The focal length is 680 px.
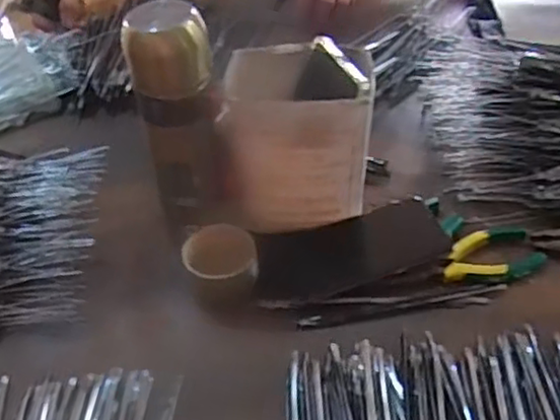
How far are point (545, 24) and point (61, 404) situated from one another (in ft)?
2.41

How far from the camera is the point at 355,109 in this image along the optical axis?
0.56 metres

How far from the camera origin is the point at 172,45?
504 millimetres

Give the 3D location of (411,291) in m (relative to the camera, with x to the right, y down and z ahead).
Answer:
(0.116, 0.072, 0.607)

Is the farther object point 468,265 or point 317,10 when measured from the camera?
point 317,10

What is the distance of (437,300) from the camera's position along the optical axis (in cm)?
59.9

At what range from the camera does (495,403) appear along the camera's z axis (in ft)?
1.68

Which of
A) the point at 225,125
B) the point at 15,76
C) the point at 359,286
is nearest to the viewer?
the point at 225,125

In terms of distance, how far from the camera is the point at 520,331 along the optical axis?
1.888 feet

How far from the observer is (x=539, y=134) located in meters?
0.65

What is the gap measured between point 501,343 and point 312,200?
0.654ft

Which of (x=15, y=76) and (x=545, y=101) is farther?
(x=15, y=76)

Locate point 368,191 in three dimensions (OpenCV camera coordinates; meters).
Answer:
(0.091, -0.019, 0.705)

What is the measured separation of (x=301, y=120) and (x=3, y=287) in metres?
0.30

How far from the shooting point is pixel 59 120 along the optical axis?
82.9cm

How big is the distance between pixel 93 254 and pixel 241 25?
421mm

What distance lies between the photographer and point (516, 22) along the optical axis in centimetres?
89.8

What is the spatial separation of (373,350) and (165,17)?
302 mm

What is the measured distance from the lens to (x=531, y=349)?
559 millimetres

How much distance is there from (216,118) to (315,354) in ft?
0.68

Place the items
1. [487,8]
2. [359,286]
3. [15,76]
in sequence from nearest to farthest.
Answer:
[359,286] → [15,76] → [487,8]

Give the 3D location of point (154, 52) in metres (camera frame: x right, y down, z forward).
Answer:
(-0.092, -0.116, 0.503)

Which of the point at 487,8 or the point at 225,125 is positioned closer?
the point at 225,125
